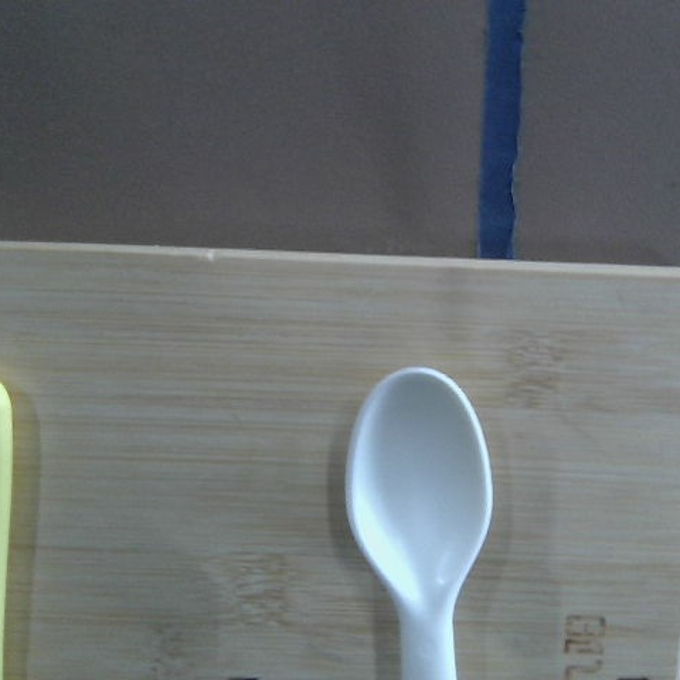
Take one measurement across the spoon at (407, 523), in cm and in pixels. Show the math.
True size ≈ 3.3 cm
Edge pixels: (349, 523), (489, 523)
Size in pixels = 489 − 349 = 140 px
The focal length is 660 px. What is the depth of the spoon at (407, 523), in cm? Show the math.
Depth = focal length × true size ÷ size in pixels = 660 × 3.3 ÷ 140 = 15.6 cm
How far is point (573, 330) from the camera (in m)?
0.157
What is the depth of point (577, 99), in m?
0.162
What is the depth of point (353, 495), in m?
0.154
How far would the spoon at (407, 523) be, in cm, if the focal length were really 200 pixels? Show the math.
Depth = focal length × true size ÷ size in pixels = 200 × 3.3 ÷ 140 = 4.7 cm
